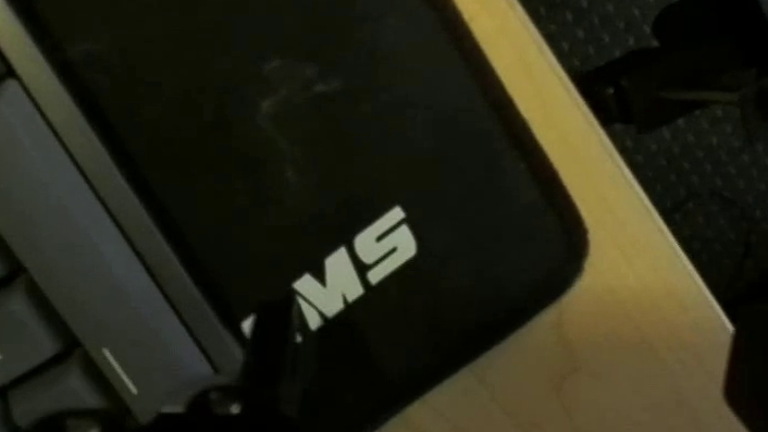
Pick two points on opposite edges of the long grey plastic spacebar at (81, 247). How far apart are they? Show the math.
Real size ≈ 1.8 cm
Opposite edges: (34, 279), (114, 225)
Apparent size = √((114 - 34)² + (279 - 225)²) = 97 px
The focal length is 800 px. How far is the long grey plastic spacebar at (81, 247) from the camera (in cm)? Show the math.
Depth = focal length × real size / apparent size = 800 × 1.8 / 97 = 14.8 cm
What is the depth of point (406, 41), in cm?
18.3
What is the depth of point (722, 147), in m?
1.074
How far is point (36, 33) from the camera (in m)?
0.163
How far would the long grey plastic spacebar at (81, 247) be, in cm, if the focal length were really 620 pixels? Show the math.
Depth = focal length × real size / apparent size = 620 × 1.8 / 97 = 11.5 cm
